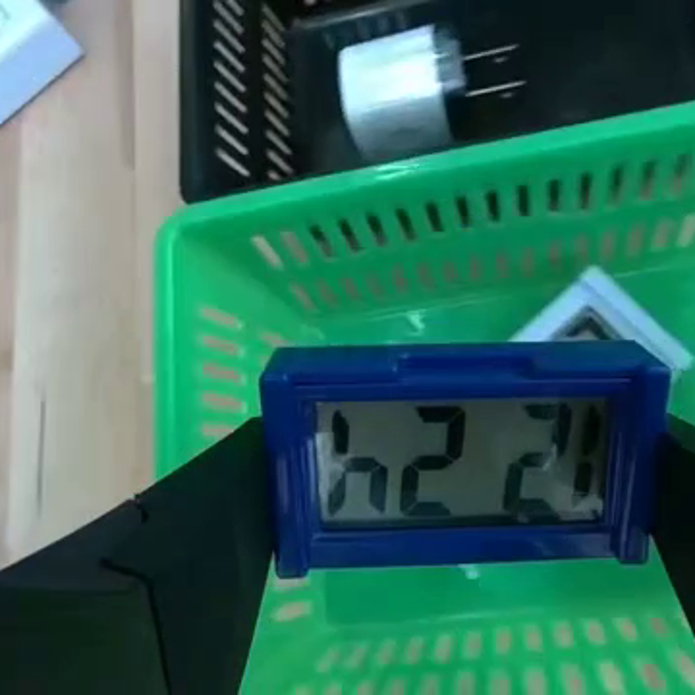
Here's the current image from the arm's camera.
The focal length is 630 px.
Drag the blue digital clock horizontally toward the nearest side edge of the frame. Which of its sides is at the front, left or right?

right

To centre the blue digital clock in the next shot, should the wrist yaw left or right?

right

